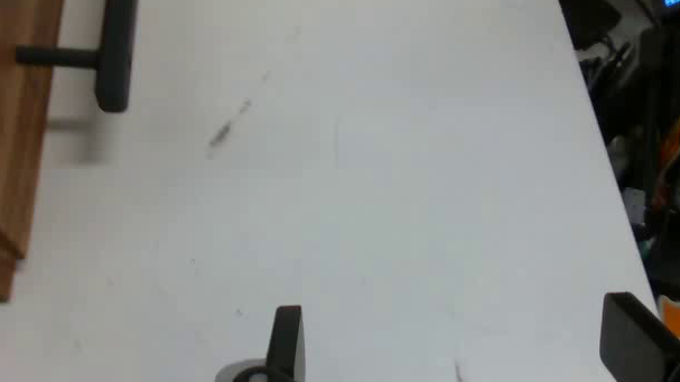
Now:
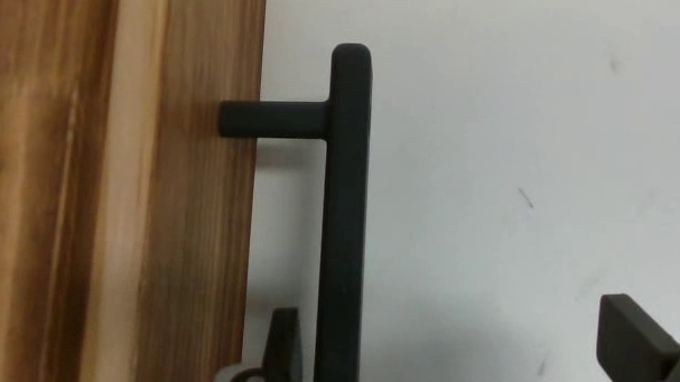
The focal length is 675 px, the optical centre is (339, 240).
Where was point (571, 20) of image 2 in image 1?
out of view
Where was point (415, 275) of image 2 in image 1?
[183, 27]
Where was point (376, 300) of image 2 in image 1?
[157, 40]
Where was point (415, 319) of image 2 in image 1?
[182, 50]
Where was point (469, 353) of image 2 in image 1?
[217, 68]
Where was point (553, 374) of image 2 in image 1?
[269, 78]
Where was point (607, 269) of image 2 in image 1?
[301, 26]
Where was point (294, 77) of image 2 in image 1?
out of view
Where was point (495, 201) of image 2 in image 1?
out of view
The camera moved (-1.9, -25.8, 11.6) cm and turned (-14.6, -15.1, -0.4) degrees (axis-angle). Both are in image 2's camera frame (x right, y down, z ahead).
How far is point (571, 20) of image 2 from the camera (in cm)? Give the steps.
Same point in image 1: out of view, so can't triangulate
Estimated depth: about 29.0 cm
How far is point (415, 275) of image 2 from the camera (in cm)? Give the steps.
Same point in image 1: (183, 27)
Lens distortion: small
Corrected for the turn = (183, 27) rotated by (14.6, 15.1, 0.4) degrees = (359, -176)
Shift in y = -176 - 275 = -451 px
Pixels from centre = -176 - 240 = -416 px
Depth = (focal length * move down - pixels from centre * move ahead) / shift = (675 * (-25.8) - (-416) * 11.6) / (-451) = (-17415 - (-4825.6)) / (-451) = -12589.4 / (-451) = 27.9 cm
